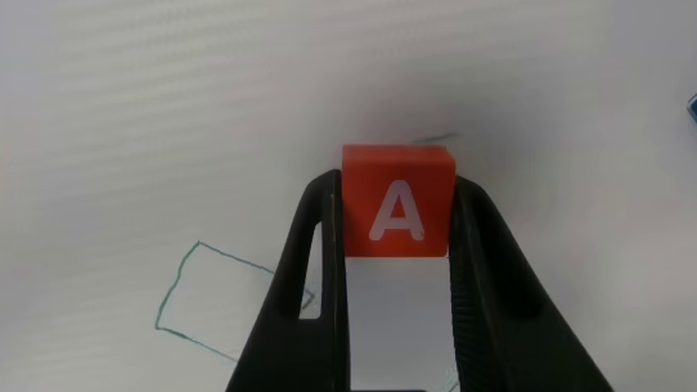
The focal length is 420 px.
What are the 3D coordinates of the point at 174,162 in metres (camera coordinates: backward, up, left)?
(-0.122, 0.010, 0.051)

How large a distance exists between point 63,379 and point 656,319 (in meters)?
0.217

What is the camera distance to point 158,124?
0.388 feet

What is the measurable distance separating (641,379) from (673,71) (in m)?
0.116

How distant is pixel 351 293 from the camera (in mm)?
139

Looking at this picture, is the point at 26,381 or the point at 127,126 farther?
the point at 26,381

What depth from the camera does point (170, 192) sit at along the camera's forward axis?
0.413ft

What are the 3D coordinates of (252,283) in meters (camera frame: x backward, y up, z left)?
(-0.137, -0.029, 0.032)

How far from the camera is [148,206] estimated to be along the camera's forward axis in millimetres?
127

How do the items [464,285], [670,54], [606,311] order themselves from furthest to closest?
1. [606,311]
2. [670,54]
3. [464,285]

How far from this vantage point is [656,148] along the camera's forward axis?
0.122m

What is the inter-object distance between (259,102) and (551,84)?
0.268 ft

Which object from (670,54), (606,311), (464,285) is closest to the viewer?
(464,285)

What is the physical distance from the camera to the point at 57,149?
121mm

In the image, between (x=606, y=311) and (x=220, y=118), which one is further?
(x=606, y=311)

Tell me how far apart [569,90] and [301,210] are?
8.2 centimetres

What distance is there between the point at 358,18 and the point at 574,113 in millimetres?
67

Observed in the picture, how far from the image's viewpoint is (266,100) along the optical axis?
0.381 ft

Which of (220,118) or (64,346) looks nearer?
(220,118)

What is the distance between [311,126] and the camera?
0.119 m

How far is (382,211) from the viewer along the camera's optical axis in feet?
0.359

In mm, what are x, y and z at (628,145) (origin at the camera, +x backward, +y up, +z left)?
(-122, 15, -84)

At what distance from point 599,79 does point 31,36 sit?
154 mm
